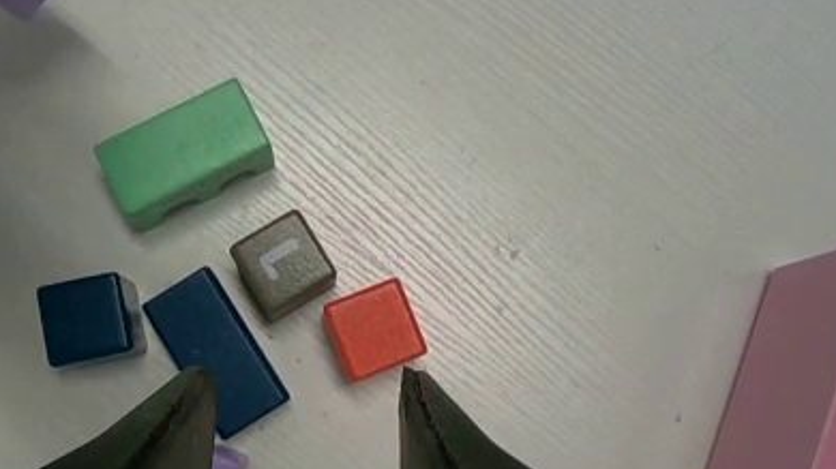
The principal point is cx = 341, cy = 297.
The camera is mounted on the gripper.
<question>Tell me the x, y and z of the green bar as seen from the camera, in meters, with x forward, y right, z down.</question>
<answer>(0.306, -0.062, -0.050)</answer>
